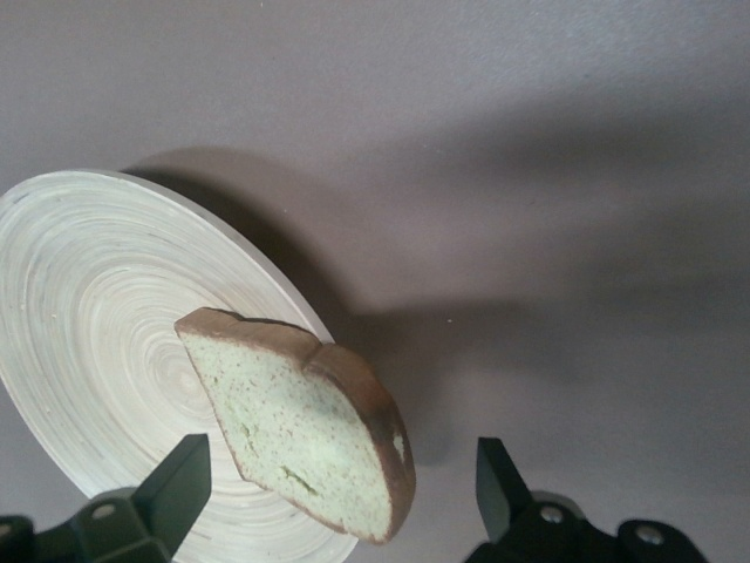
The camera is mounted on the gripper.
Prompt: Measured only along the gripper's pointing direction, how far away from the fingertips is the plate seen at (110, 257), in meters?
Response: approximately 0.118 m

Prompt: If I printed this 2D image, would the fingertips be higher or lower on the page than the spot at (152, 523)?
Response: higher

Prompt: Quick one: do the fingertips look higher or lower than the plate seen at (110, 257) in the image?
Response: lower

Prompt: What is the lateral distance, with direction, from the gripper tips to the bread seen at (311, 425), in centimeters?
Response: 2.1 cm left

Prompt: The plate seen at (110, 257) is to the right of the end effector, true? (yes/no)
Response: no

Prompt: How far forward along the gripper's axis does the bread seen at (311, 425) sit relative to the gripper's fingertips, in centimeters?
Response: approximately 5.3 cm

